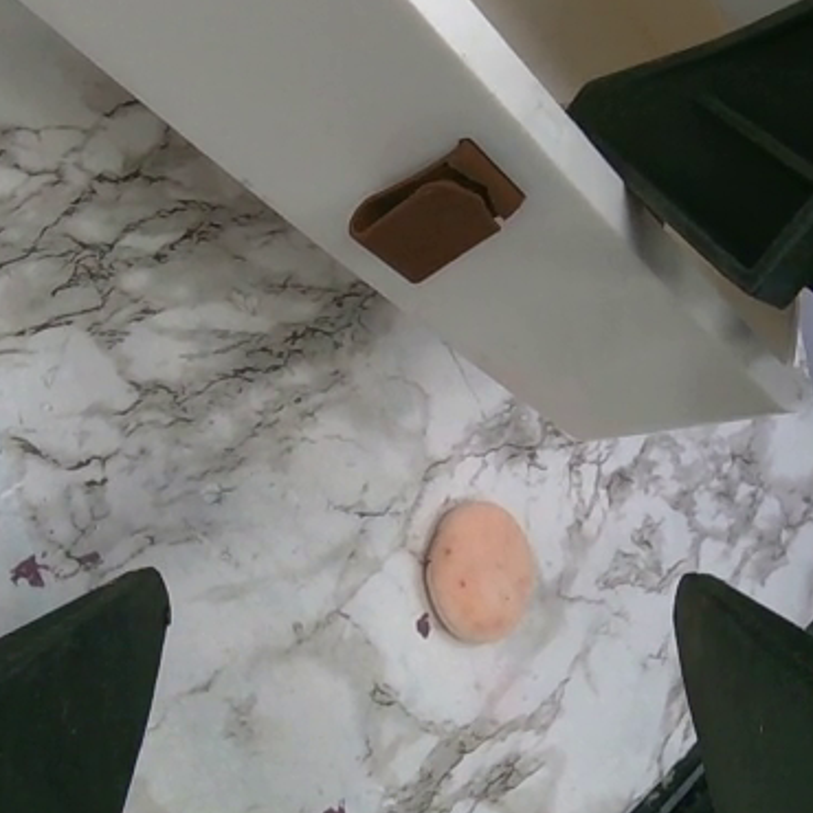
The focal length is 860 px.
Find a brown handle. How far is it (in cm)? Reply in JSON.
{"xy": [418, 225], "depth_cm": 19.5}
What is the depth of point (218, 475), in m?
0.285
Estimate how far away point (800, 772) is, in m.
0.097
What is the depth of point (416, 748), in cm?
33.5
